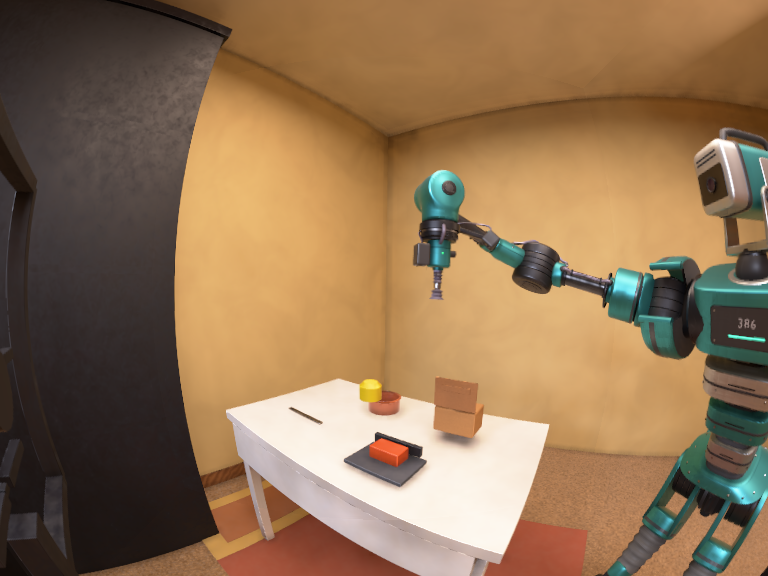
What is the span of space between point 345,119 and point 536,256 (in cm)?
212.4

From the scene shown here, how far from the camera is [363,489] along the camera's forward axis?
57.6 cm

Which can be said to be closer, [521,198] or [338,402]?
[338,402]

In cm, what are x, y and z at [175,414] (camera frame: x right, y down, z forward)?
(-78.3, 47.5, 84.4)

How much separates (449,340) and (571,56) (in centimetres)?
222.4

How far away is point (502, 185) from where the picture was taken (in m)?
1.977

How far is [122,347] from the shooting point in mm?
703

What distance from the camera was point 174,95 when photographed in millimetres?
766

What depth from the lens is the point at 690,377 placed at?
1.129m

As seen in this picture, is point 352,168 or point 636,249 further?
point 352,168

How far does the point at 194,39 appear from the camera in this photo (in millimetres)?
754

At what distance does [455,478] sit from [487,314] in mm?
1588

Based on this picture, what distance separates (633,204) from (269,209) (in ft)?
7.706

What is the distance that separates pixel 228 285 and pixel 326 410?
87.7cm

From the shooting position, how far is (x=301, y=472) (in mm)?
660

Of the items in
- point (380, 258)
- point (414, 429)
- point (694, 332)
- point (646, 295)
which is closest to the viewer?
point (694, 332)

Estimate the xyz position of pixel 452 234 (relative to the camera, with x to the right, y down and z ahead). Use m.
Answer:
(0.110, -0.086, 0.460)

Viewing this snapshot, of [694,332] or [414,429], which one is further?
[414,429]

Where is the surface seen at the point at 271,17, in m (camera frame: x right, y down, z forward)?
(-0.601, -1.444, 1.021)

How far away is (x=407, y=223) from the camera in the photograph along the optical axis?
247.1 centimetres

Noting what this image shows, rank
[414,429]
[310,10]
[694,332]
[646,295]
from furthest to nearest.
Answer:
1. [310,10]
2. [414,429]
3. [646,295]
4. [694,332]

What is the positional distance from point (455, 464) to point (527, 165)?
1995 mm

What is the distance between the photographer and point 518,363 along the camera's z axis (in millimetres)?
1914
